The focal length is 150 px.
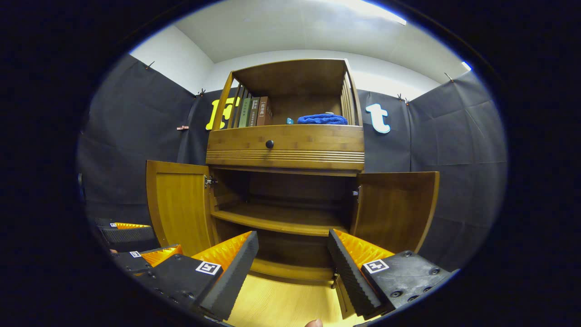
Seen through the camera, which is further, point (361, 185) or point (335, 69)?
point (335, 69)

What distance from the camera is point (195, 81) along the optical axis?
3.163 ft

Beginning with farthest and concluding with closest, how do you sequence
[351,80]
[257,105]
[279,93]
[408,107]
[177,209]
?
1. [408,107]
2. [279,93]
3. [257,105]
4. [351,80]
5. [177,209]

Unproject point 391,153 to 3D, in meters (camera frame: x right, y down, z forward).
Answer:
(0.753, -0.114, 0.903)

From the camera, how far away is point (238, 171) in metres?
0.718

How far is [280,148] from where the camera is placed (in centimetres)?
42.4

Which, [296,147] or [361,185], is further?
[296,147]

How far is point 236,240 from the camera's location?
115mm

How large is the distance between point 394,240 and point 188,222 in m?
0.560

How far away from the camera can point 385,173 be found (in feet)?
0.777

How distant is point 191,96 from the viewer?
3.070 ft

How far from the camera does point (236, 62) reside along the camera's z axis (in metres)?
1.096

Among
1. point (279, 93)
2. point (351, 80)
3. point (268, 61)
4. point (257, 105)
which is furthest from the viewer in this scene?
point (268, 61)

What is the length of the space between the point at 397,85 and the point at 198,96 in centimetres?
191.3

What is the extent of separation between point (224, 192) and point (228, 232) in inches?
9.33

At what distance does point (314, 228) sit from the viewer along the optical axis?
455 mm

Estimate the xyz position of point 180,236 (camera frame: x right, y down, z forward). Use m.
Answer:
(-0.359, 0.255, 0.311)

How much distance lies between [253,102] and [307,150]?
51.1 cm

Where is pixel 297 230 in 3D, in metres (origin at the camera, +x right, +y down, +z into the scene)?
(0.017, 0.237, 0.440)

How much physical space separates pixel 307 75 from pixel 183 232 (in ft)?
3.005

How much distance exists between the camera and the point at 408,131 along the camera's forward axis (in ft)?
2.933

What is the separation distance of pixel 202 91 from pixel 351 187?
148.8 cm

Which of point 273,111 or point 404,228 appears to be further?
point 273,111
